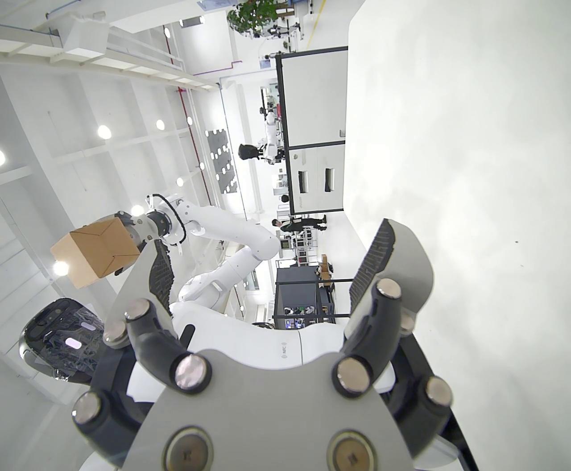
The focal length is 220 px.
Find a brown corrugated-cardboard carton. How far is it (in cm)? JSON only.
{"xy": [94, 250], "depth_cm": 31.9}
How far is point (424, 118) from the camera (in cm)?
29.6
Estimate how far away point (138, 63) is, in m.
3.86
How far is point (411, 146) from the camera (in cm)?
34.0
